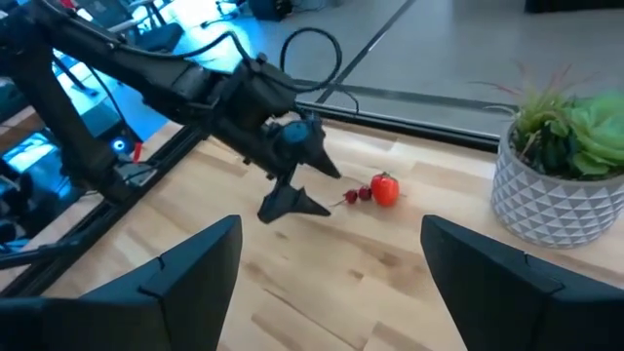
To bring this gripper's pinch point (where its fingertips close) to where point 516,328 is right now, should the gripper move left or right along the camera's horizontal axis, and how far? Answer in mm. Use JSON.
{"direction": "right", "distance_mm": 33}

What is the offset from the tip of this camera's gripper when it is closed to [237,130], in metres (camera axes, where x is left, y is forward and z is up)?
(0.104, 0.299, 0.074)

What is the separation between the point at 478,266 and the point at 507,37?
9.046ft

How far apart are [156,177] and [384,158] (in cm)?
50.8

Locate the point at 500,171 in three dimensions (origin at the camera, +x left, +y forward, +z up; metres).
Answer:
(-0.230, 0.381, 0.003)

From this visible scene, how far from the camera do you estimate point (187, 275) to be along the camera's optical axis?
0.216ft

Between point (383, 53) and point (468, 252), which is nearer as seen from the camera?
point (468, 252)

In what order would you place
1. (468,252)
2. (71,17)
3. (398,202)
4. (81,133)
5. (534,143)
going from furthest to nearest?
1. (81,133)
2. (398,202)
3. (71,17)
4. (534,143)
5. (468,252)

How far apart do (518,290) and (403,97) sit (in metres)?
2.211

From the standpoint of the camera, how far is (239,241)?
0.101m

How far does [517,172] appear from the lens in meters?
0.343

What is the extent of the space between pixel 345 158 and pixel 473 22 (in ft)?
8.372

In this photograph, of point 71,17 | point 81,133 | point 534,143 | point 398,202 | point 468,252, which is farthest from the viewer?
point 81,133

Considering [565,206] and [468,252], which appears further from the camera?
[565,206]

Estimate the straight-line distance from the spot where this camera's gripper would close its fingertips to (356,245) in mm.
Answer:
378

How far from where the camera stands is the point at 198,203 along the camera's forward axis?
0.637 meters

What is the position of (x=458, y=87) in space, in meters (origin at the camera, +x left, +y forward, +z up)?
(-0.959, 2.041, 0.557)

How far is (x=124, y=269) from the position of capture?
57.8 centimetres

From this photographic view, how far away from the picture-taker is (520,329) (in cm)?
6.6

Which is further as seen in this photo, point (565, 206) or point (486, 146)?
point (486, 146)

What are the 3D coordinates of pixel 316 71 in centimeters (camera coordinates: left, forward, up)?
(-5.3, 268.0, 85.9)

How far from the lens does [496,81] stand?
1.984 meters

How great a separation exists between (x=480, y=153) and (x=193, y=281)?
1.778 feet

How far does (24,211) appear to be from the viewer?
1796mm

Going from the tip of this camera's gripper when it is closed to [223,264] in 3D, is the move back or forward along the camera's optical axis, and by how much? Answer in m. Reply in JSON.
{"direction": "back", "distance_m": 0.023}

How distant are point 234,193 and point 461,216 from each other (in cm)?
40.5

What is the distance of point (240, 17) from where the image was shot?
4130 mm
